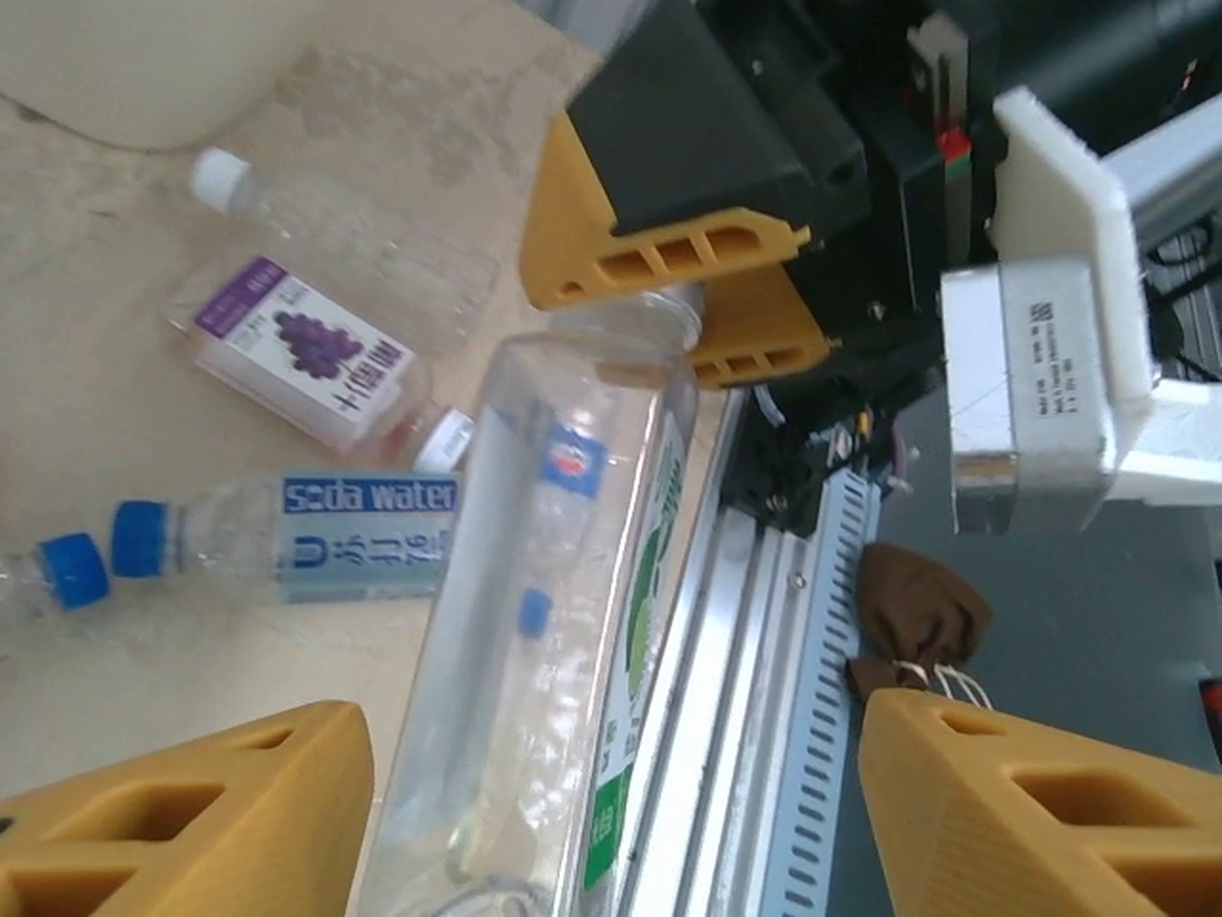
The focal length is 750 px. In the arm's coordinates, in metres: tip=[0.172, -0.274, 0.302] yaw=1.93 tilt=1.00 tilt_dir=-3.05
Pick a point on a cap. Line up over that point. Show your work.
Cap: pixel (73, 568)
Going straight down, the gripper lands at: (510, 759)
Offset right in the image ≈ -0.128 m
Offset up in the image ≈ 0.084 m
Image right, in the arm's axes = (cos(yaw), sin(yaw)) = (cos(1.93), sin(1.93)) = (-0.352, 0.936)
Image up, in the arm's axes = (-sin(yaw), cos(yaw)) = (-0.936, -0.352)
Move = offset right × image right + offset up × image up = -0.128 × (-0.352, 0.936) + 0.084 × (-0.936, -0.352) = (-0.034, -0.149) m
Goal = tip + move = (0.172, -0.274) + (-0.034, -0.149) = (0.138, -0.423) m
Distance to move = √((-0.034)² + (-0.149)²) = 0.153 m
Lined up to begin with (within 0.02 m)? 0.153 ≥ 0.02, so no
